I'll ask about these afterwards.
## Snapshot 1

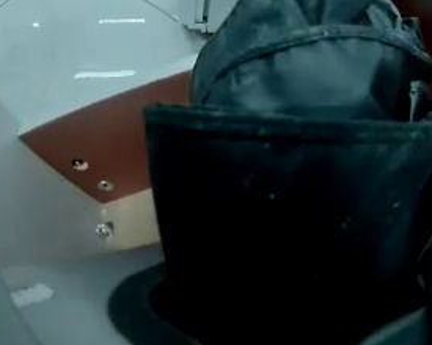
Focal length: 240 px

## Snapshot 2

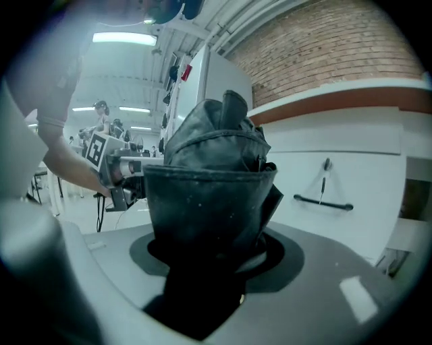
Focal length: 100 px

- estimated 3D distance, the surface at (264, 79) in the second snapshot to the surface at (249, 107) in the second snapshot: 37.1 cm.
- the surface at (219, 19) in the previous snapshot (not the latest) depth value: 44.9 cm.
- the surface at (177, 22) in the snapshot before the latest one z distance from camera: 57.4 cm.
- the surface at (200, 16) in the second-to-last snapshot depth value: 43.9 cm.
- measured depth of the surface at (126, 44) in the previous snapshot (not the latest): 54.4 cm.
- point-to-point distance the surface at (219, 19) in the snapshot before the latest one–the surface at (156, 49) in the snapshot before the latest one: 16.0 cm.
